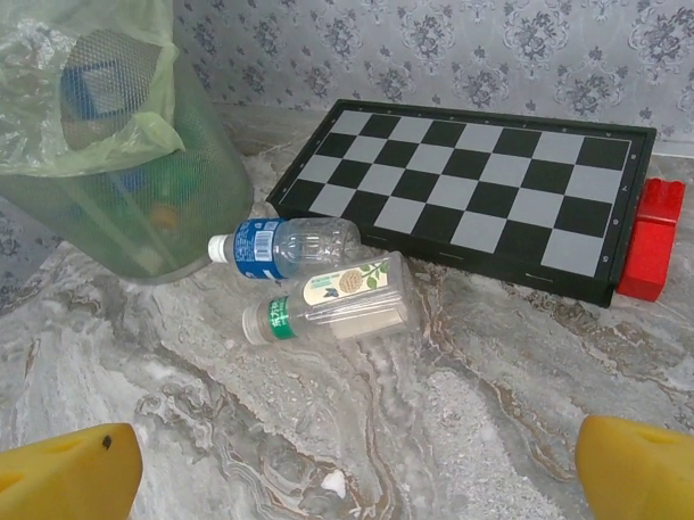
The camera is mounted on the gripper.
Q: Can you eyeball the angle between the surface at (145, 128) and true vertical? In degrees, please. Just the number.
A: 5
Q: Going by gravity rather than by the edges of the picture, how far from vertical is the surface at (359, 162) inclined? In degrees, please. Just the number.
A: 90
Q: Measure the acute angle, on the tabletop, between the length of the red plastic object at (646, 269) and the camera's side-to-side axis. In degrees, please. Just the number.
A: 60
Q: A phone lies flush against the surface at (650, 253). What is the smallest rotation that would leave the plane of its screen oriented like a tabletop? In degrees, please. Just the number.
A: 3
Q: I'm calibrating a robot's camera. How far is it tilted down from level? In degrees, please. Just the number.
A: 51
